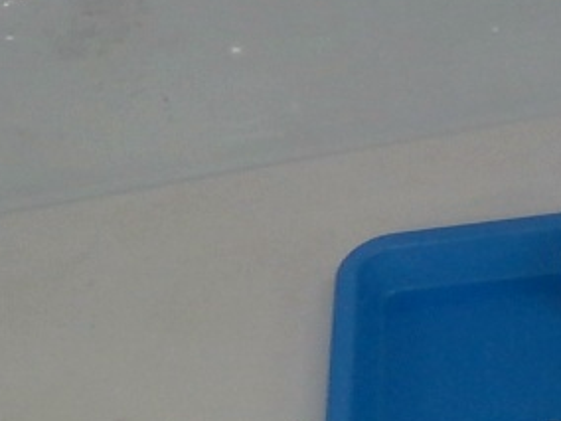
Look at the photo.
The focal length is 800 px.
(1) Tell me the distance between the camera and the surface at (398,208). Give it in cm. No need to be exact. Just the number.
Solution: 58
(2) Determine whether the shallow blue tray located at (368,380) is positioned at a distance of less than 31 centimeters from the camera. Reply YES or NO.
Solution: NO
(3) closer to camera: the surface at (139,269) or the white desk located at (14,418)?
Solution: white desk located at (14,418)
